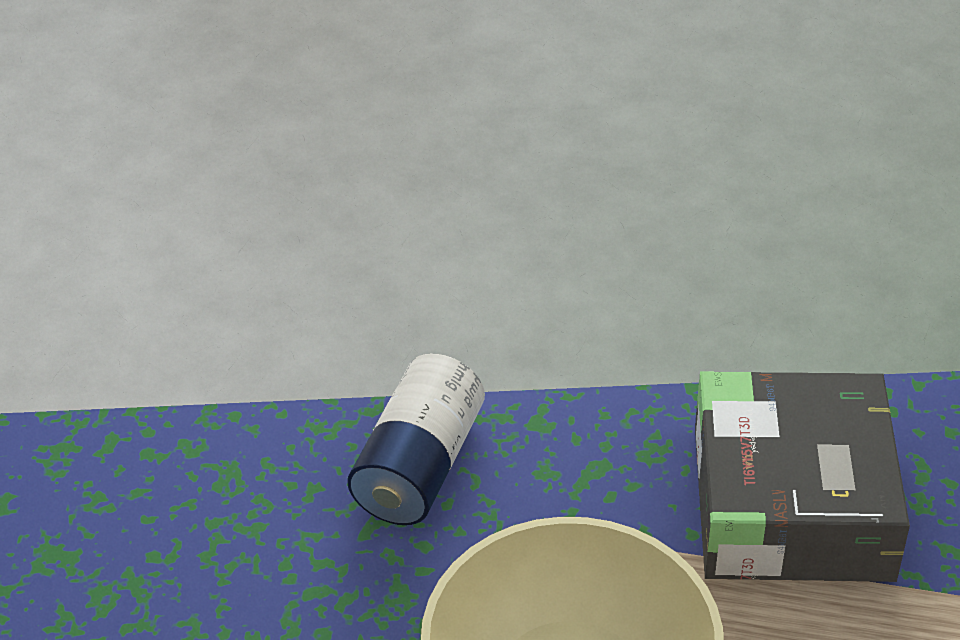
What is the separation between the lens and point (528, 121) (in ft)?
7.125

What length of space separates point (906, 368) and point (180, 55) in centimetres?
101.1

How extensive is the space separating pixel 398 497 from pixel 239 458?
0.253 feet

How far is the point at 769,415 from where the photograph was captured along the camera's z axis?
66.4 cm

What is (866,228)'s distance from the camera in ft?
6.624

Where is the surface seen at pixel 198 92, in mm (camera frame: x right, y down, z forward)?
(-353, -285, 2228)

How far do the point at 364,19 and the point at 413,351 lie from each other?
61.6 cm

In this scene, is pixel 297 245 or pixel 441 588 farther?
pixel 297 245

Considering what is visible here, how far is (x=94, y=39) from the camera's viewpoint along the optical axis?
2.314m

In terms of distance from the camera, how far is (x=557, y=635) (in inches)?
24.88

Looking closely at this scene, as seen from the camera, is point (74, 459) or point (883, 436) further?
point (74, 459)

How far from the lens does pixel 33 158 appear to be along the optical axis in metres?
2.143

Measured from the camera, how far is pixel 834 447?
25.69 inches

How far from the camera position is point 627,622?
63.2 cm

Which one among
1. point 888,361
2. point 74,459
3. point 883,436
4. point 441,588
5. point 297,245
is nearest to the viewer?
point 441,588

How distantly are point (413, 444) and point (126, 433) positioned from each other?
0.417 ft

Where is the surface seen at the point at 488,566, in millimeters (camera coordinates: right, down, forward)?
(3, 87, 629)
